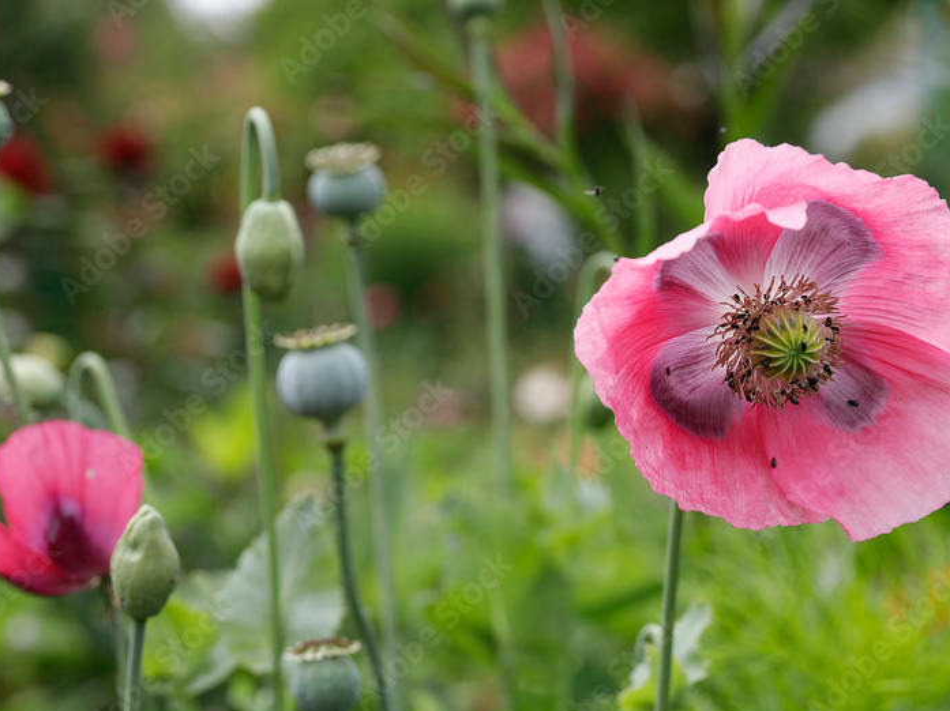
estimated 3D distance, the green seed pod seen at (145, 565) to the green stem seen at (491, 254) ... 0.242 m
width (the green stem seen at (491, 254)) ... 0.006 m
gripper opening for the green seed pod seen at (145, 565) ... 0.015 m
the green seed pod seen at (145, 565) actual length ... 0.025 m
